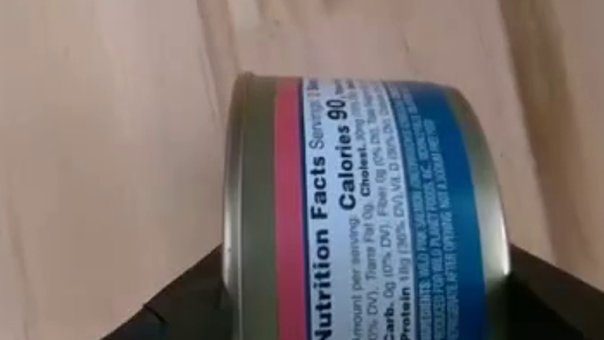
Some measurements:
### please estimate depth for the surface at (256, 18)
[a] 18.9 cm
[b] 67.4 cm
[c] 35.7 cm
[a] 18.9 cm

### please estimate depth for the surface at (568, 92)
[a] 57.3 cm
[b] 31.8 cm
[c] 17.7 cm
[c] 17.7 cm

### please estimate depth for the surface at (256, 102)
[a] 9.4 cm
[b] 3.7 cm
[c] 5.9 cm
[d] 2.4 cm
[a] 9.4 cm

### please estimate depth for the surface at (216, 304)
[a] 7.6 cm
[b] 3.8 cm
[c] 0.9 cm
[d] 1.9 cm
[a] 7.6 cm

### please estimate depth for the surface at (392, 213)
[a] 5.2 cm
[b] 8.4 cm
[b] 8.4 cm

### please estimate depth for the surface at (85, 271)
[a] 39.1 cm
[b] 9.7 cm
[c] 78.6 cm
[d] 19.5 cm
[d] 19.5 cm

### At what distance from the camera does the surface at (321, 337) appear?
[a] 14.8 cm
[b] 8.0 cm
[b] 8.0 cm

